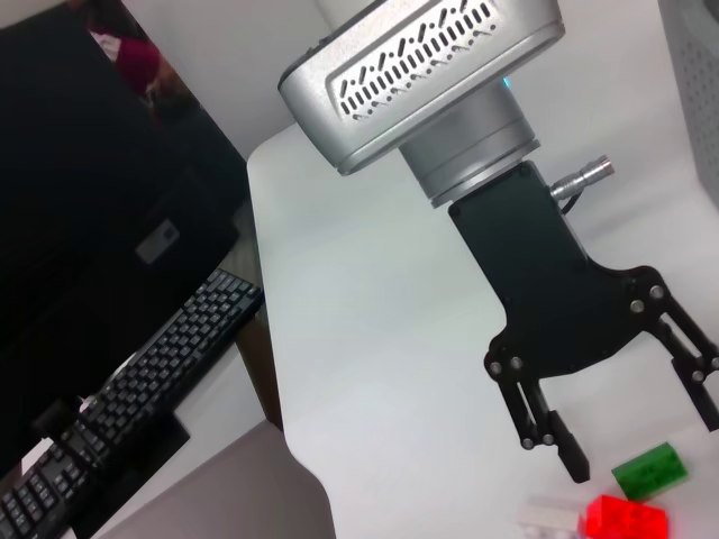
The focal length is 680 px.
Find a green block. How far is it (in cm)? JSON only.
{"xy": [651, 469], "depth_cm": 33.7}
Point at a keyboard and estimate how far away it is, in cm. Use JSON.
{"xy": [136, 393], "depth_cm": 87.3}
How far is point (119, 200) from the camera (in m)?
0.716
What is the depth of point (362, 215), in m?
0.585
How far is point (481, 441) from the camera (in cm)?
40.0
